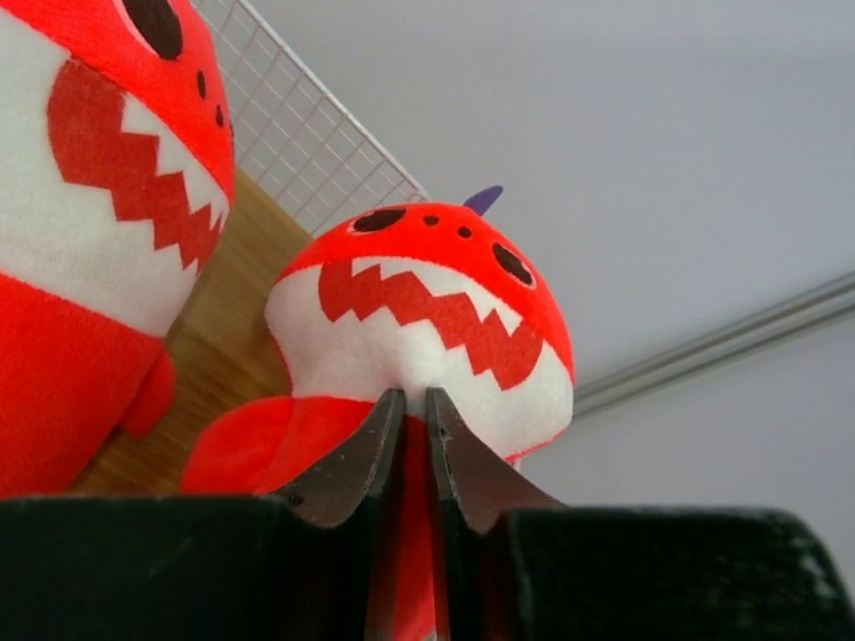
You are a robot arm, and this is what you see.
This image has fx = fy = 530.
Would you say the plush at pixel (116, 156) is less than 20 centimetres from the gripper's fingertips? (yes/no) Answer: Yes.
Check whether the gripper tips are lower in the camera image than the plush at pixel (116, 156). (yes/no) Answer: Yes.
